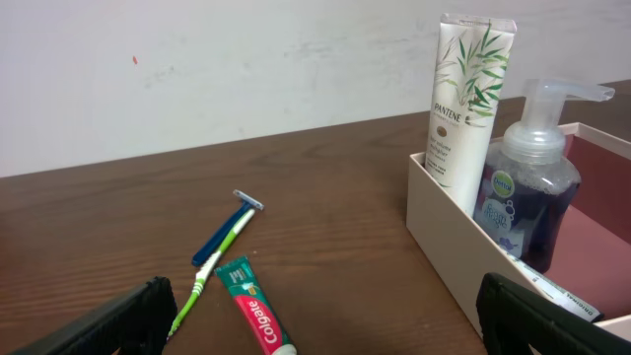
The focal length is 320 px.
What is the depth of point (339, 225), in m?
0.378
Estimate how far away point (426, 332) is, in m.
0.255
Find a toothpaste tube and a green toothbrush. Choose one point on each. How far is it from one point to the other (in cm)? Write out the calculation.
Toothpaste tube: at (235, 274), depth ≈ 31.3 cm
Green toothbrush: at (204, 271), depth ≈ 32.2 cm
Offset in the image plane ≈ 3.3 cm
Depth offset = 32.2 − 31.3 = 0.9 cm
Straight-line distance = √(offset in the image plane² + depth offset²) = √(3.3² + 0.9²) = 3.4 cm
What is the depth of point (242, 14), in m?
0.505
